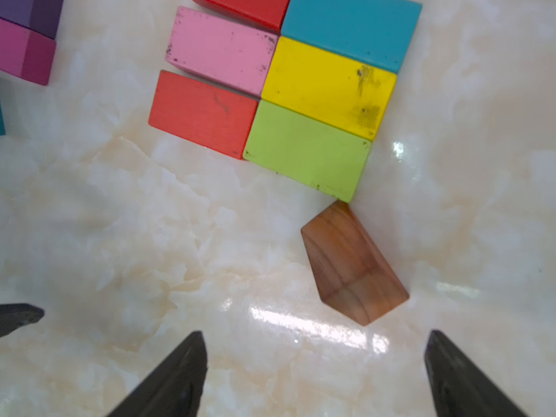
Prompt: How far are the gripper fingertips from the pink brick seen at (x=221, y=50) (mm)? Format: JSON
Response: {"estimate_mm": 137}

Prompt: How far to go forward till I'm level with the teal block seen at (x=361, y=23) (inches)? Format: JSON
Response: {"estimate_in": 3.3}

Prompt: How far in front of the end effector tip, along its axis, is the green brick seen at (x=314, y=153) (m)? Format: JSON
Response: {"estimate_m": 0.066}

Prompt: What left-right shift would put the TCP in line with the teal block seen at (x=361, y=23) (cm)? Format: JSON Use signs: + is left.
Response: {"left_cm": -2.0}

